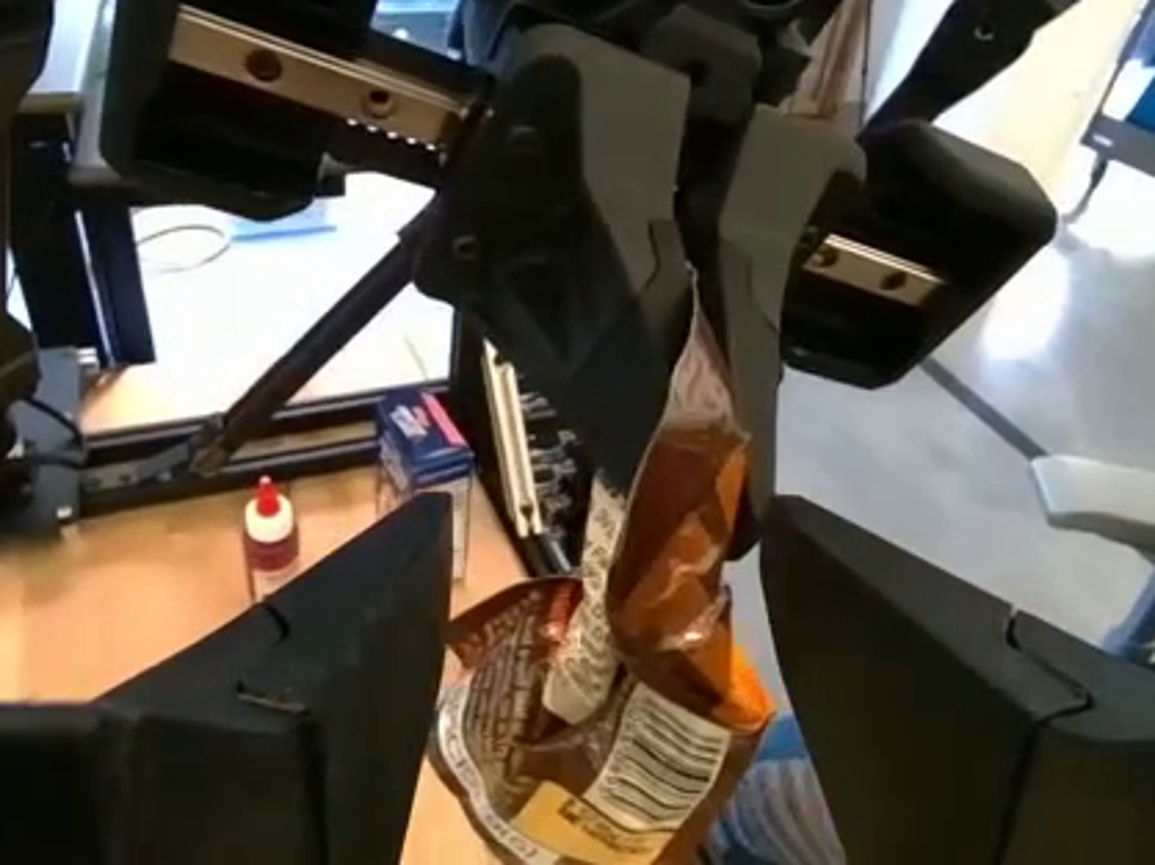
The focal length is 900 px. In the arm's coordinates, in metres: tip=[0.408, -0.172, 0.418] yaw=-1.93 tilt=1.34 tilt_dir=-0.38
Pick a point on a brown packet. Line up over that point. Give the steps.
Brown packet: at (631, 659)
Going straight down, the gripper lands at: (575, 666)
Gap right in the picture ≈ 0.006 m
Gap up in the picture ≈ -0.003 m
Picture right, in the arm's axes = (cos(yaw), sin(yaw)) = (cos(-1.93), sin(-1.93)) = (-0.352, -0.936)
Picture up, in the arm's axes = (-sin(yaw), cos(yaw)) = (0.936, -0.352)
Move = gap right × picture right + gap up × picture up = 0.006 × (-0.352, -0.936) + (-0.003) × (0.936, -0.352) = (-0.005, -0.005) m
Goal = tip + move = (0.408, -0.172) + (-0.005, -0.005) = (0.403, -0.177) m
Distance to move = √((-0.005)² + (-0.005)²) = 0.007 m
Lined up already (within 0.02 m)? 0.007 < 0.02, so yes
